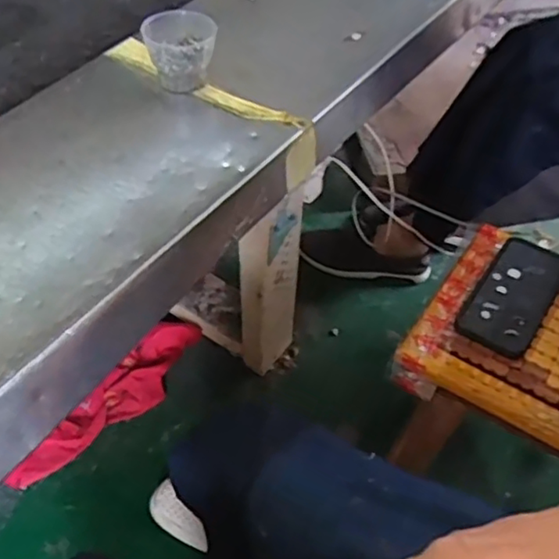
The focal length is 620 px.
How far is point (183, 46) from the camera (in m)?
0.536
